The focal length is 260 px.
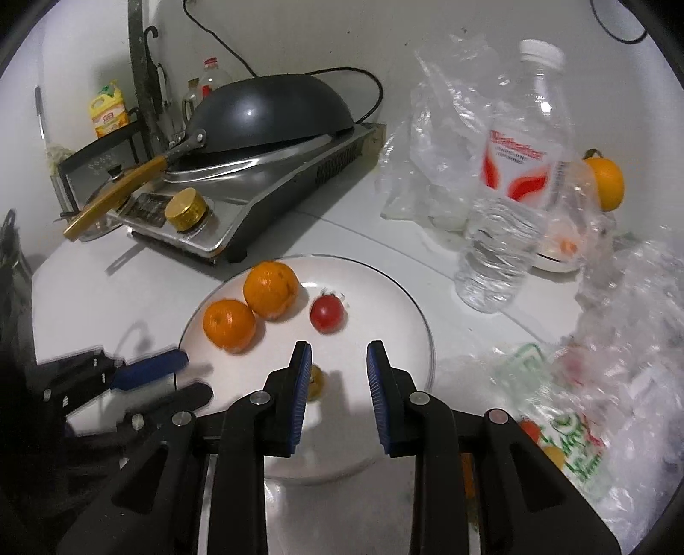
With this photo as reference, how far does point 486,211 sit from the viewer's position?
0.539 feet

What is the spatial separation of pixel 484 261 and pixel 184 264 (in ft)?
1.039

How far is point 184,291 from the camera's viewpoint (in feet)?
0.812

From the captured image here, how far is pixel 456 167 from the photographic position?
0.654 feet

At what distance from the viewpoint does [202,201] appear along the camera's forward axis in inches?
8.11

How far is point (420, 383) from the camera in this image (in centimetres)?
14.0

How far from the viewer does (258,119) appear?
28.8cm

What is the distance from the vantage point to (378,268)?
0.259 m

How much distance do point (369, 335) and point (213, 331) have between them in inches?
4.47

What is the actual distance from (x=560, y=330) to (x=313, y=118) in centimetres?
39.5

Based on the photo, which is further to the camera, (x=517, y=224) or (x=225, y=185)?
(x=225, y=185)

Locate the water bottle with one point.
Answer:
(509,205)

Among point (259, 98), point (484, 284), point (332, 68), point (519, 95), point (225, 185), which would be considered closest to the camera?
point (519, 95)

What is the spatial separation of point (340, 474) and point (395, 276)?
7.31 inches

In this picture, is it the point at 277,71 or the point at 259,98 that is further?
the point at 277,71

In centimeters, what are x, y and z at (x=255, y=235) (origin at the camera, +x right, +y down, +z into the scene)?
(-9.4, -4.9, 28.5)

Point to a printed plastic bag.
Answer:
(564,440)

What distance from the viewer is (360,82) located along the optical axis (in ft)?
1.378

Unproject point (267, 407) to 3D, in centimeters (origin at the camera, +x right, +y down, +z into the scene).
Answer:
(-2.2, 4.0, 7.3)
